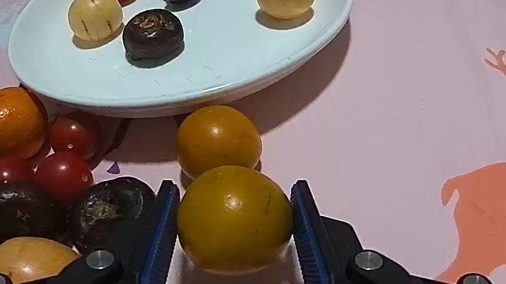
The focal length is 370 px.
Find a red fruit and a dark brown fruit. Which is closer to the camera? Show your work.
Red fruit: pixel (9, 169), depth ≈ 16.0 cm
Dark brown fruit: pixel (155, 32), depth ≈ 22.6 cm
Comparison: 16.0 < 22.6
Closer to the camera: red fruit
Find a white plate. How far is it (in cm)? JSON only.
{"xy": [232, 56], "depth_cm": 23.3}
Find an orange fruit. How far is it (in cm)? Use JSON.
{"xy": [9, 118], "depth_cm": 17.7}
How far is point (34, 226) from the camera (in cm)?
13.5
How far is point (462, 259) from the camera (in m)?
0.127
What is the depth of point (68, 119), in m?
0.181
